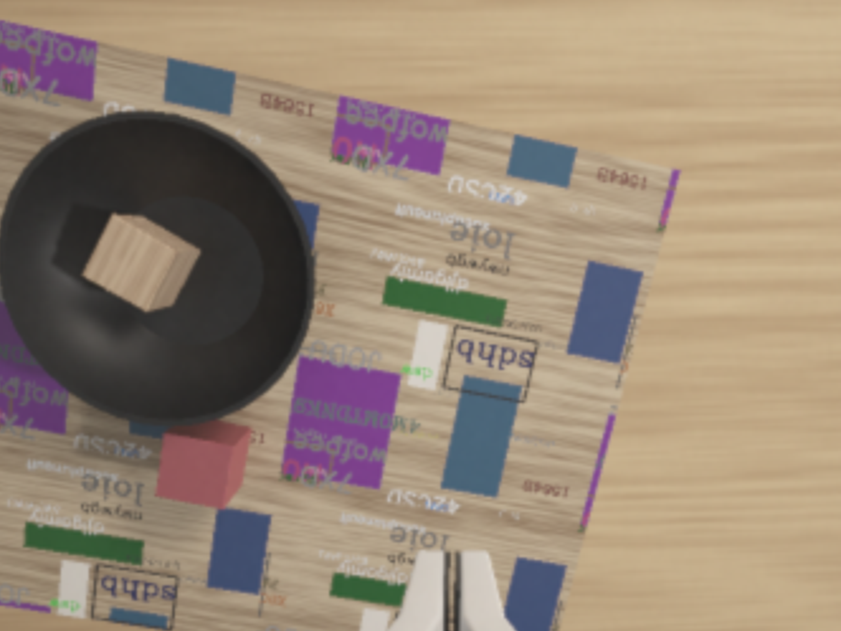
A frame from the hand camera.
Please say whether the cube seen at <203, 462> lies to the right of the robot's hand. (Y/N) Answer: N
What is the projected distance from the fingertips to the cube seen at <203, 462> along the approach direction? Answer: 0.112 metres
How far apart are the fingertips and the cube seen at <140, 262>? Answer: 0.183 metres
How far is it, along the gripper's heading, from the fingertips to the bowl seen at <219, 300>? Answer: 0.136 metres
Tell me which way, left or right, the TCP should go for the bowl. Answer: left
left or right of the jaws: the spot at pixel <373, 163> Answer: left
